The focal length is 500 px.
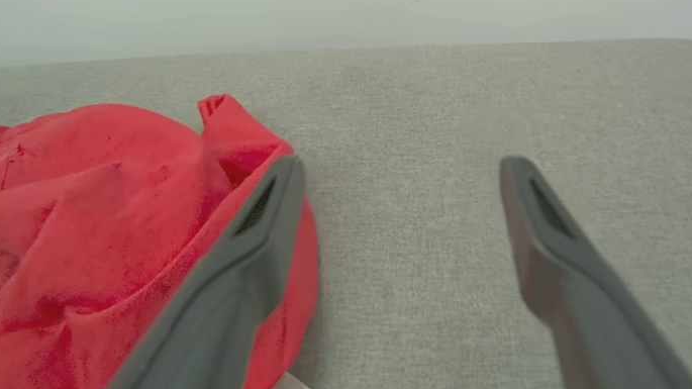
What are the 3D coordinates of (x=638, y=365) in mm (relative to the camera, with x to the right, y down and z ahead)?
(38, 22, 63)

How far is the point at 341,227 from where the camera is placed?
0.944ft

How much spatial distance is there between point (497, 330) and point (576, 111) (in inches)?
7.66

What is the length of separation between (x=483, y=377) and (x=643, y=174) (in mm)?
172

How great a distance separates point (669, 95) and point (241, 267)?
15.41 inches

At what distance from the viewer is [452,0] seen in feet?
1.965

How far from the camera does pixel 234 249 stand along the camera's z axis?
86 millimetres

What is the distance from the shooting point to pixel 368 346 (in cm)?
23.9

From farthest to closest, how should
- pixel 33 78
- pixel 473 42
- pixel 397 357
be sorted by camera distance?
pixel 473 42 > pixel 33 78 > pixel 397 357

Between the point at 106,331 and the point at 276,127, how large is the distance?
213mm

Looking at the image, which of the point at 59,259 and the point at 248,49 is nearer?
the point at 59,259

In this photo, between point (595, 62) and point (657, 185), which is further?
point (595, 62)

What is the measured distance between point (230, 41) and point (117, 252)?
1.754ft

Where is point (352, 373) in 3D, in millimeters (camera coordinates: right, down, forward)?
(3, 79, 231)

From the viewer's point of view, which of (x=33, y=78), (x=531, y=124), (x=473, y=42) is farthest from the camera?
(x=473, y=42)

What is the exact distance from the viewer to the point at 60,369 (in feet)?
0.598

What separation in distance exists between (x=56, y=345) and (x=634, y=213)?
0.283 metres

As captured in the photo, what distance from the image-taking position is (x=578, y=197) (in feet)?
0.932

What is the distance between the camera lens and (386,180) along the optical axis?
12.24 inches

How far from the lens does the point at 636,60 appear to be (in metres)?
0.404

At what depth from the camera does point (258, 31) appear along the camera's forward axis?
665 mm

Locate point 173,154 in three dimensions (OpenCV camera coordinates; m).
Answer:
(-0.087, -0.021, 0.259)

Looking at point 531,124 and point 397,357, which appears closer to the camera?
point 397,357
